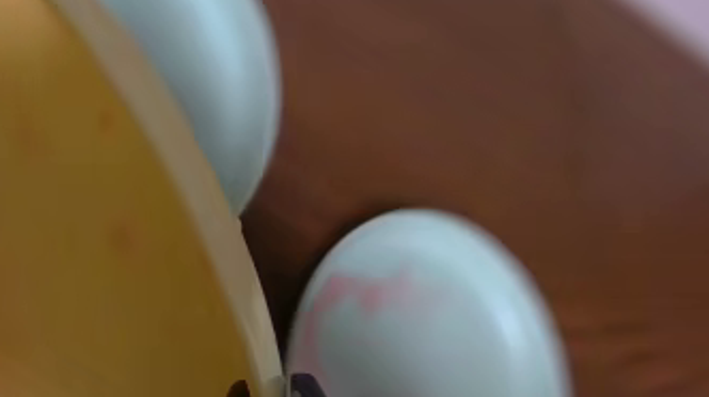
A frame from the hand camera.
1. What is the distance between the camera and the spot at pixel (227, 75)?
Approx. 13.2 in.
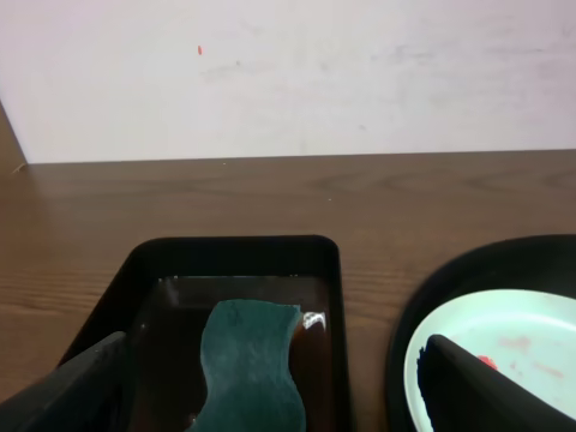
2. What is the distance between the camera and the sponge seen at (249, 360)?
Approx. 10.1 in.
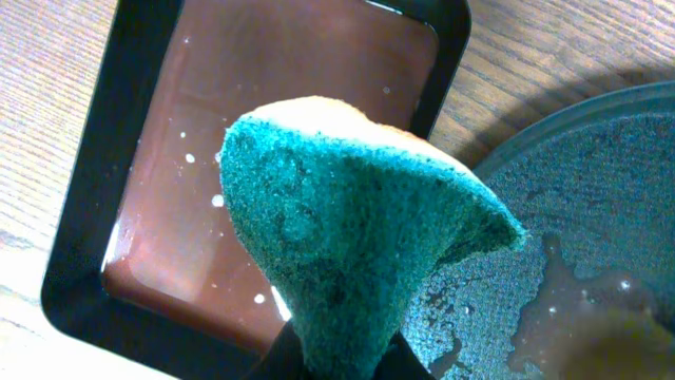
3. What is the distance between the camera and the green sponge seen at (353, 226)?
Approx. 2.3 in.
